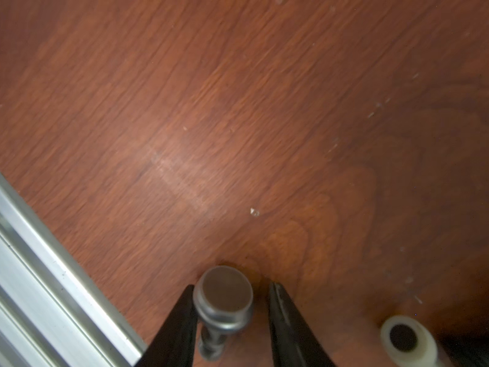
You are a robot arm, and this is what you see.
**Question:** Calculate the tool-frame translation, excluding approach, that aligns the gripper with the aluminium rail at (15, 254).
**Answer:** Shift it 11.8 centimetres left and 0.6 centimetres up.

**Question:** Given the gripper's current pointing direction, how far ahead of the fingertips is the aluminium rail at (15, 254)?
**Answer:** Approx. 1.8 centimetres.

